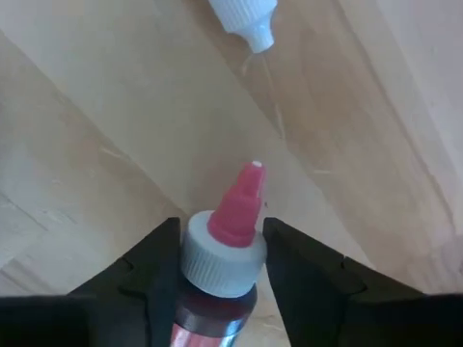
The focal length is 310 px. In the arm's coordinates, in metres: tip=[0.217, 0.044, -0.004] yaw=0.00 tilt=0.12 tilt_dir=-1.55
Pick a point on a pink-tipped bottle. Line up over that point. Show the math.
Pink-tipped bottle: pixel (224, 245)
Spot straight below the gripper: (222, 228)
Offset right in the image ≈ -0.001 m
Offset up in the image ≈ 0.006 m (as if seen from straight overhead; perspective puts the point's pixel below the landing spot)
Image right, in the arm's axes = (cos(yaw), sin(yaw)) = (cos(0.00), sin(0.00)) = (1.000, 0.000)
Image up, in the arm's axes = (-sin(yaw), cos(yaw)) = (0.000, 1.000)
Move = offset right × image right + offset up × image up = -0.001 × (1.000, 0.000) + 0.006 × (0.000, 1.000) = (-0.001, 0.006) m
Target = tip + move = (0.217, 0.044) + (-0.001, 0.006) = (0.216, 0.050) m
Distance to move = √((-0.001)² + 0.006²) = 0.006 m
Lined up already (within 0.02 m)? 0.006 < 0.02, so yes
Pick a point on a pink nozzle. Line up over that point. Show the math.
Pink nozzle: pixel (232, 220)
Spot straight below the gripper: (222, 228)
Offset right in the image ≈ 0.002 m
Offset up in the image ≈ 0.012 m
Image right, in the arm's axes = (cos(yaw), sin(yaw)) = (cos(0.00), sin(0.00)) = (1.000, 0.000)
Image up, in the arm's axes = (-sin(yaw), cos(yaw)) = (0.000, 1.000)
Move = offset right × image right + offset up × image up = 0.002 × (1.000, 0.000) + 0.012 × (0.000, 1.000) = (0.002, 0.012) m
Target = tip + move = (0.217, 0.044) + (0.002, 0.012) = (0.219, 0.056) m
Distance to move = √(0.002² + 0.012²) = 0.012 m
Lined up already (within 0.02 m)? 0.012 < 0.02, so yes
